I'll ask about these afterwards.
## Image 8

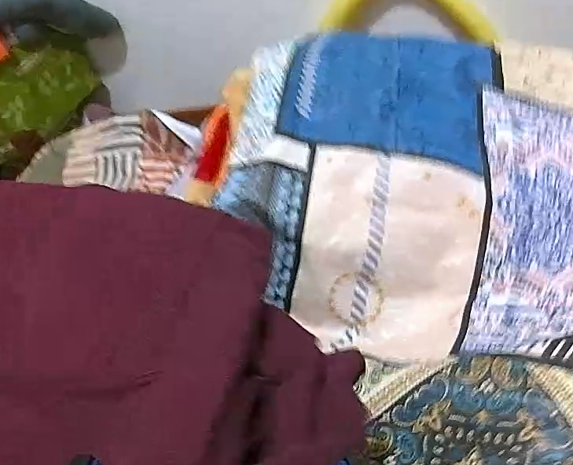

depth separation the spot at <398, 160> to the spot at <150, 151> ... 353 millimeters
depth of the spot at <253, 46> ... 1284 millimeters
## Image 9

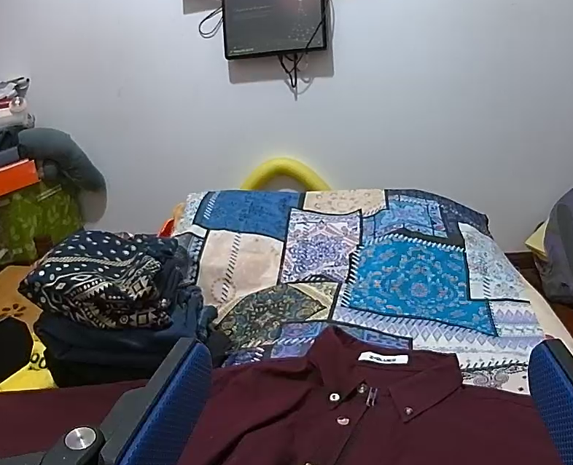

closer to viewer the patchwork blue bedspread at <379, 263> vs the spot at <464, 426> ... the spot at <464, 426>
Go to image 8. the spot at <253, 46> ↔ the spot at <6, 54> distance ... 653 millimeters
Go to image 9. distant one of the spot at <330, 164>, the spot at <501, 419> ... the spot at <330, 164>
